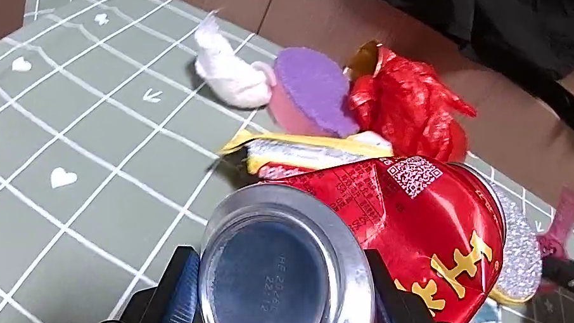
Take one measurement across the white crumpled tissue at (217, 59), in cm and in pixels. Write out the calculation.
Actual size ≈ 7.6 cm
Edges: (193, 34), (263, 106)
Apparent size = √((263 - 193)² + (106 - 34)²) = 100 px
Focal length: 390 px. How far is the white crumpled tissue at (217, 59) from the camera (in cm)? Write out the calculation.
Depth = focal length × actual size / apparent size = 390 × 7.6 / 100 = 29.6 cm
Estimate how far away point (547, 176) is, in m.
0.37
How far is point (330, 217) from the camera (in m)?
0.10
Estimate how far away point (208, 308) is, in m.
0.10
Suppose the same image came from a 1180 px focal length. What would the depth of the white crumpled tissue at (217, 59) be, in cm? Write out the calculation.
Depth = focal length × actual size / apparent size = 1180 × 7.6 / 100 = 89.7 cm
